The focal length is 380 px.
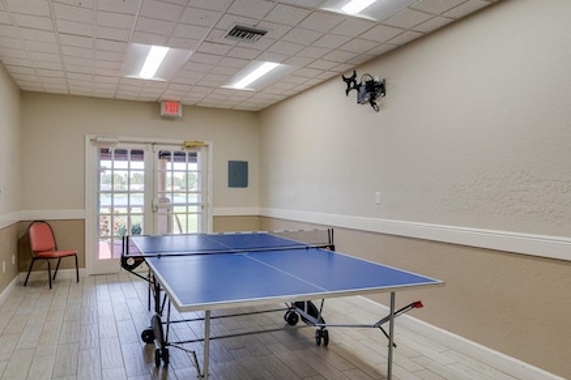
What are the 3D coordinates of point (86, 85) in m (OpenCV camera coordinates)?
(-2.58, -1.36, 4.72)

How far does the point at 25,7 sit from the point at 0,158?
6.28 feet

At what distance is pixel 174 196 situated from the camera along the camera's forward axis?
6.03 meters

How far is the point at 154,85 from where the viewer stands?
190 inches

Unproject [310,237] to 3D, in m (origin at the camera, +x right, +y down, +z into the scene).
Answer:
(0.22, 0.45, 3.73)

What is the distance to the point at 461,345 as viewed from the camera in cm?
311

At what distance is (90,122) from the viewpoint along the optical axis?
535cm

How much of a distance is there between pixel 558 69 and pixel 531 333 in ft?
5.63

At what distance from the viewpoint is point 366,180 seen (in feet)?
13.7

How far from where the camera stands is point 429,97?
11.4 feet

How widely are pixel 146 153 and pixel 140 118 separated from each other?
55 centimetres

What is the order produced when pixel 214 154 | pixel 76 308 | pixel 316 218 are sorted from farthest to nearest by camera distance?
1. pixel 214 154
2. pixel 316 218
3. pixel 76 308

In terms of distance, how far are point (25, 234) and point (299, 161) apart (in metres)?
3.93

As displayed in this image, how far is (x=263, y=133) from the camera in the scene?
6477 mm

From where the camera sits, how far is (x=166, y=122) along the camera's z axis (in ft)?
19.2

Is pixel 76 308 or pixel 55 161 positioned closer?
pixel 76 308

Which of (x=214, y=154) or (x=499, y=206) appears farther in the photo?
(x=214, y=154)

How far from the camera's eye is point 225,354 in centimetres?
289

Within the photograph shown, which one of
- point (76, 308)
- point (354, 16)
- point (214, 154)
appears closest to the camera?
point (354, 16)

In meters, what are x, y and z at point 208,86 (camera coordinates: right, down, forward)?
(-1.04, -1.36, 4.96)

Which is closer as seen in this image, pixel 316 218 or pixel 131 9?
pixel 131 9

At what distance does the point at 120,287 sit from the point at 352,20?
407 centimetres

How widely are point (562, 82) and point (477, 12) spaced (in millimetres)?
878
